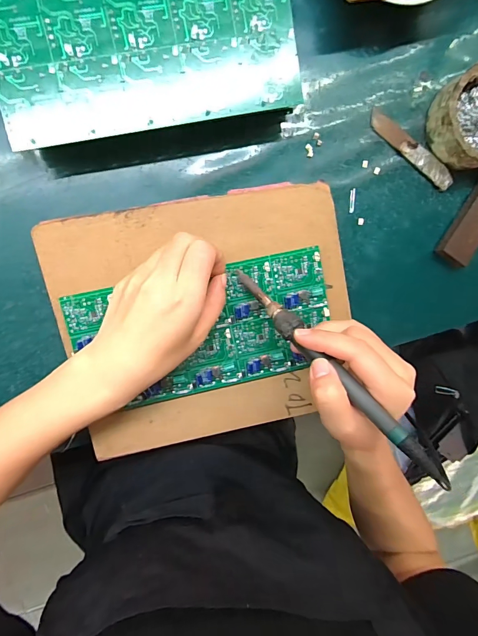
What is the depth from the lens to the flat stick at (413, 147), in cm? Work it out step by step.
Edges: (371, 113), (451, 185)
Actual size across the line of sight ≈ 10.1 cm
Apparent size = √((451 − 371)² + (185 − 113)²) = 108 px
Focal length ≈ 360 px
Distance from the camera = focal length × actual size ÷ apparent size = 360 × 10.1 ÷ 108 = 33.7 cm
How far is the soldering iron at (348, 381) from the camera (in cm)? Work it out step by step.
Edges: (235, 271), (450, 486)
Actual size across the line of sight ≈ 22.3 cm
Apparent size = √((450 − 235)² + (486 − 271)²) = 304 px
Distance from the camera = focal length × actual size ÷ apparent size = 360 × 22.3 ÷ 304 = 26.4 cm
